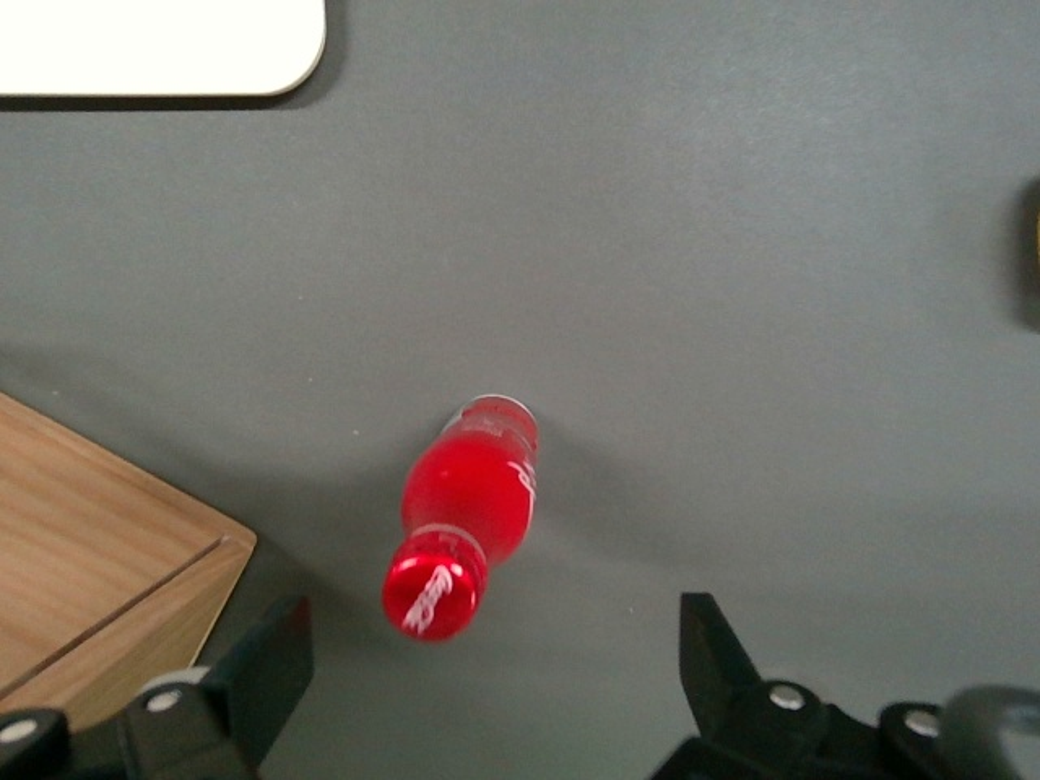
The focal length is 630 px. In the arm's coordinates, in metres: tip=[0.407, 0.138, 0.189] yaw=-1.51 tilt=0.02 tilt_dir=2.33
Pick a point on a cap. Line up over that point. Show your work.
Cap: pixel (433, 592)
Going straight down, the gripper lands at: (503, 515)
Error right in the picture ≈ -0.017 m
Error up in the picture ≈ -0.005 m
Picture right, in the arm's axes = (cos(yaw), sin(yaw)) = (cos(-1.51), sin(-1.51)) = (0.061, -0.998)
Picture up, in the arm's axes = (-sin(yaw), cos(yaw)) = (0.998, 0.061)
Move = error right × picture right + error up × picture up = -0.017 × (0.061, -0.998) + (-0.005) × (0.998, 0.061) = (-0.006, 0.017) m
Target = tip + move = (0.407, 0.138) + (-0.006, 0.017) = (0.401, 0.155) m
Distance to move = √((-0.006)² + 0.017²) = 0.018 m
Already lined up (within 0.02 m)? 0.018 < 0.02, so yes
